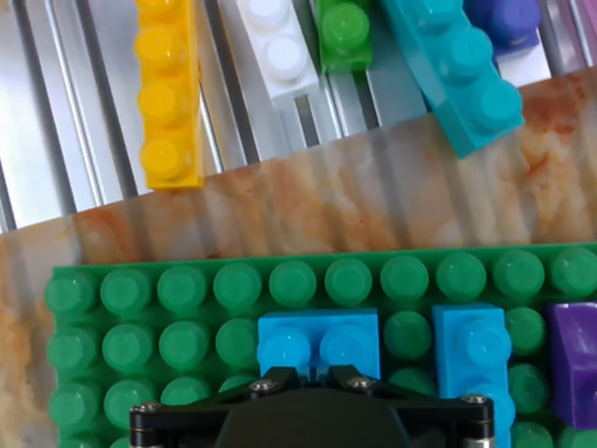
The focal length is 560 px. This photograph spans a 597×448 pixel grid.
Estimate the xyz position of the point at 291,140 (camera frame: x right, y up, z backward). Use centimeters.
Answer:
(-0.4, 5.4, -36.2)

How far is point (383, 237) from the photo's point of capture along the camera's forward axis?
35.5 centimetres

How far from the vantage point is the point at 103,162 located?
1.202 ft

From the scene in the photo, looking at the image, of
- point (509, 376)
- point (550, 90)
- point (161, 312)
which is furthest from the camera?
point (550, 90)

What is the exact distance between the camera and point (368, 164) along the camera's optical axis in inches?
14.08

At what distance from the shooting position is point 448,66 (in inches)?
12.01

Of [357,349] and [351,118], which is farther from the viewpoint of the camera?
[351,118]

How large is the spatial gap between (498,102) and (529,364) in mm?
147

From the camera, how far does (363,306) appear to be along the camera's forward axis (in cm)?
32.9

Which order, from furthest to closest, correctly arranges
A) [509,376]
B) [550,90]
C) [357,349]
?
[550,90] → [509,376] → [357,349]

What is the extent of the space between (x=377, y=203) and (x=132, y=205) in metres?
0.16

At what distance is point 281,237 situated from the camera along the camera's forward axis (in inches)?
14.10

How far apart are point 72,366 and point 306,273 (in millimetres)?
143

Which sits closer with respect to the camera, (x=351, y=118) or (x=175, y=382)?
(x=175, y=382)

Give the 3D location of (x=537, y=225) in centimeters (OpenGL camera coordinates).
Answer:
(15.1, -0.1, -35.1)

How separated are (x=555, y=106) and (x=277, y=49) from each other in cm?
17.8

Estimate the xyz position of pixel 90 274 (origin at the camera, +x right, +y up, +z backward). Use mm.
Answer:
(-122, -30, -334)

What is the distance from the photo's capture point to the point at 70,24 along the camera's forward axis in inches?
14.63

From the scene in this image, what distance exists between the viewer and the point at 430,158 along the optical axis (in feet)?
1.17

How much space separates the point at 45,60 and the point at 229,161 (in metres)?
0.14

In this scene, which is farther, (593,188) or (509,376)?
(593,188)

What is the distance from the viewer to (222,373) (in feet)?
1.07

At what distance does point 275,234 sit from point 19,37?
21.0 cm
